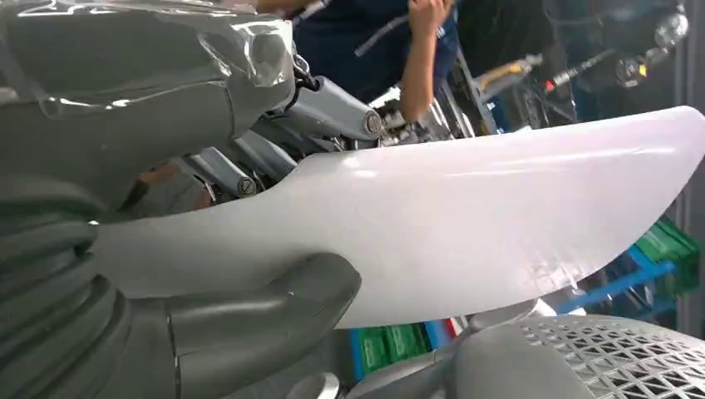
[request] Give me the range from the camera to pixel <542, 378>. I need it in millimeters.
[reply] 136 mm
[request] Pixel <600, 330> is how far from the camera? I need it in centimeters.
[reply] 17.0 cm
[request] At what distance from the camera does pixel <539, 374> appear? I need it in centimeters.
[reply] 13.9 cm
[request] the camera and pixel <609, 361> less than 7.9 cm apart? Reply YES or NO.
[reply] NO
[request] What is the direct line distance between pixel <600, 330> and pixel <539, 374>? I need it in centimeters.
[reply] 5.5 cm
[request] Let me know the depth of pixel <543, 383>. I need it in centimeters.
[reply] 13.3 cm
